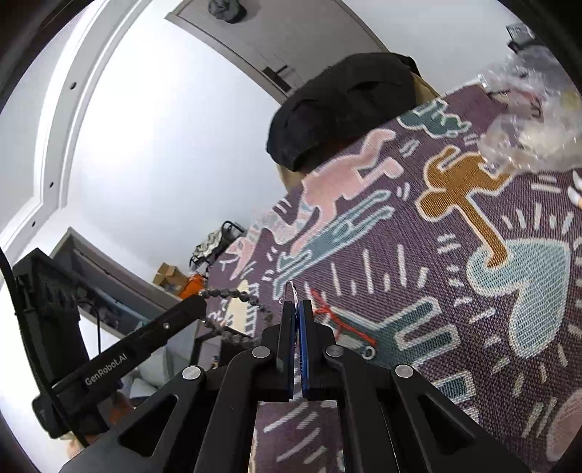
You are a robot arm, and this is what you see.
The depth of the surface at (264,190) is 1780 mm.
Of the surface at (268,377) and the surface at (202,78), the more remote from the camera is the surface at (202,78).
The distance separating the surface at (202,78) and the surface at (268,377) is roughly 1748 mm.
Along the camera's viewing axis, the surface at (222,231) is 1831 mm out.
